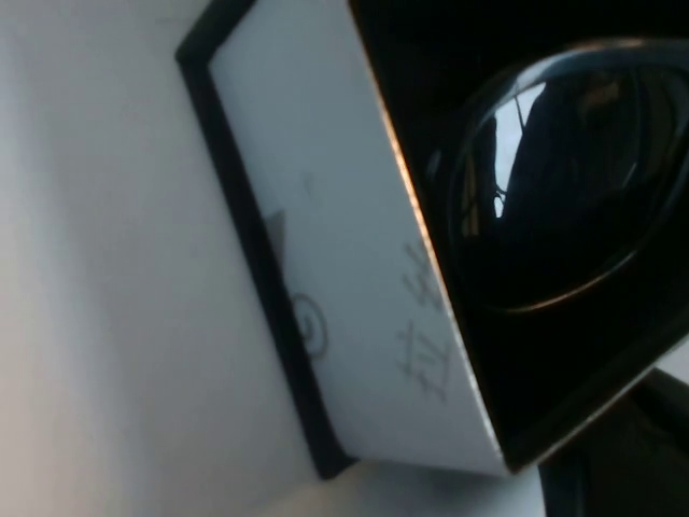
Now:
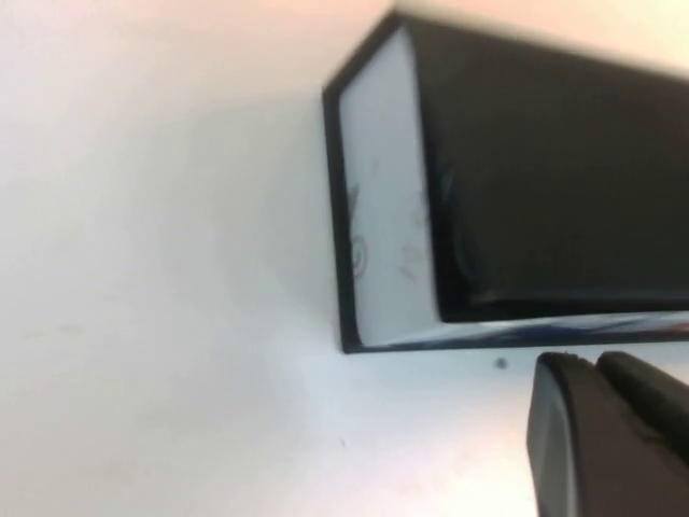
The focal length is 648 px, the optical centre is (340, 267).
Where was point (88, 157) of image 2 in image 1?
out of view
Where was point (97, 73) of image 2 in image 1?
out of view
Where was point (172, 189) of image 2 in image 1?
out of view
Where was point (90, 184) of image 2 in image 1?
out of view
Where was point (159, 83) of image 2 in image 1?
out of view
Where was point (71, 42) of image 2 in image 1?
out of view
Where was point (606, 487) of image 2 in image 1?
on the gripper
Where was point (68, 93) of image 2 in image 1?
out of view
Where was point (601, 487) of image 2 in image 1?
on the gripper
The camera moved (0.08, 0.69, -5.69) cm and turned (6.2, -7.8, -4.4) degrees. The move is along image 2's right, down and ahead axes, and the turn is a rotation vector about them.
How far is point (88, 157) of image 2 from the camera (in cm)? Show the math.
Same point in image 1: out of view, so can't triangulate
Depth by eye ≈ 13.9 cm
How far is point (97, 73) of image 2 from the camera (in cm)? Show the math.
Same point in image 1: out of view, so can't triangulate
Depth by eye ≈ 14.4 cm
